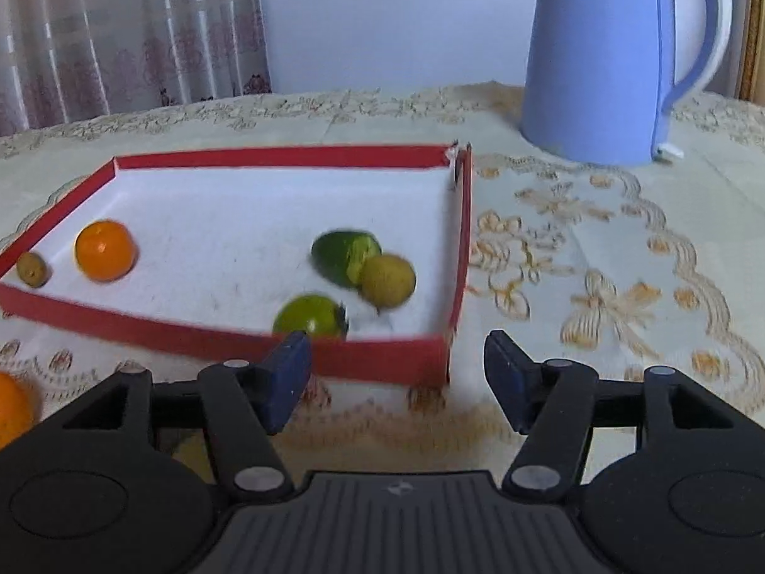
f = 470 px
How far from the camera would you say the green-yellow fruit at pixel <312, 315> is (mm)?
It's 202 millimeters away.
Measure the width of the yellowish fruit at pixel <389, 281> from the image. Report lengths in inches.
Around 1.1 inches across.
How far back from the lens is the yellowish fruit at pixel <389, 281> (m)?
0.233 meters or so.
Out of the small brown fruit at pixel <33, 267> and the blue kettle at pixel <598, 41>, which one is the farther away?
Probably the blue kettle.
